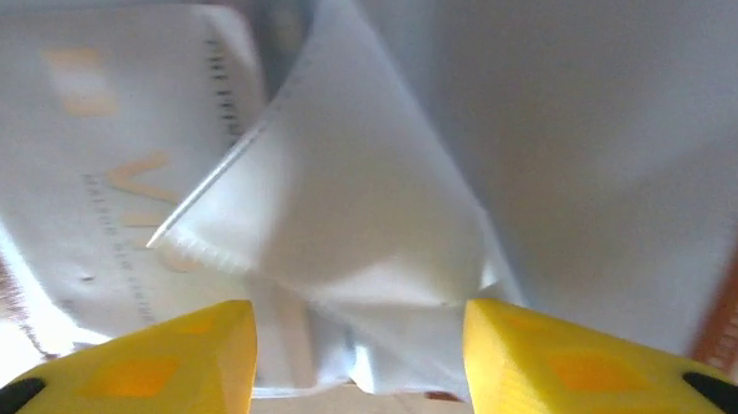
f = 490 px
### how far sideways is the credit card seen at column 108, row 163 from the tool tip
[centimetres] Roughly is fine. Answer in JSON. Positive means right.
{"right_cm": -5}

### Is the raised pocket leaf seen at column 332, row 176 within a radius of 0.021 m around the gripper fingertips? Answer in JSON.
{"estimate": false}

